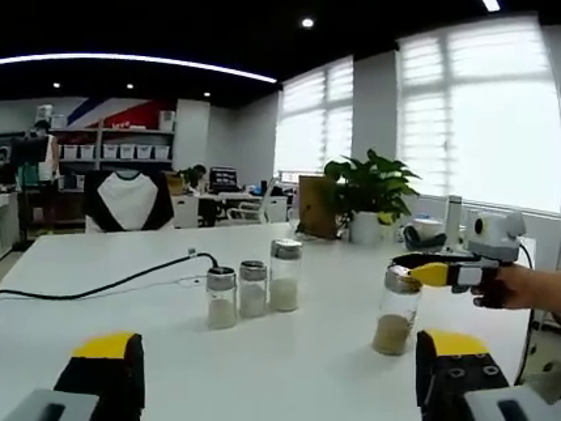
Q1. So how far away from us is the white table at pixel [247, 388] in this picture?
A1. Approx. 0.8 ft

Q2. how far away is point [83, 134] from the camera in this shot
A2. Approx. 12.9 ft

Q3. Need to know the nearer one: point [379, 120] or point [341, 151].
A3. Point [379, 120]

Q4. Please report how much more distance separates the camera from point [300, 15] than from point [267, 311].
A4. Approx. 7.2 ft

Q5. Distance of point [313, 357] from the lens?
A5. Approx. 1.1 ft

